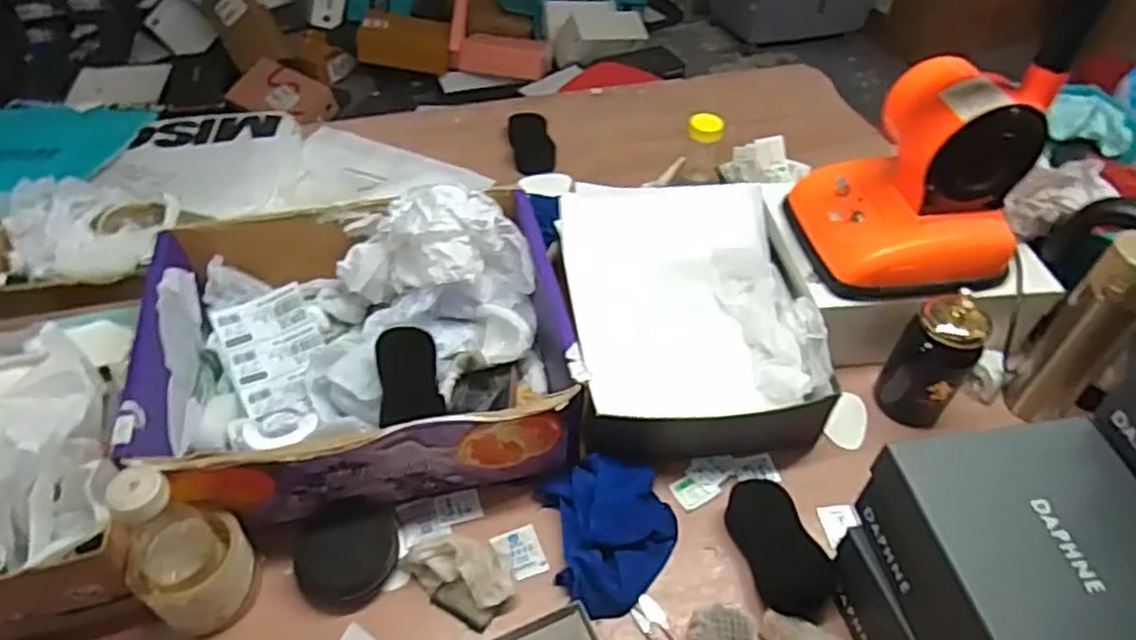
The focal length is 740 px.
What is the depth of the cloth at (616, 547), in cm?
71.2
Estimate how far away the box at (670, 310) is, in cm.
85.7
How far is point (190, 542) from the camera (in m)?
0.58
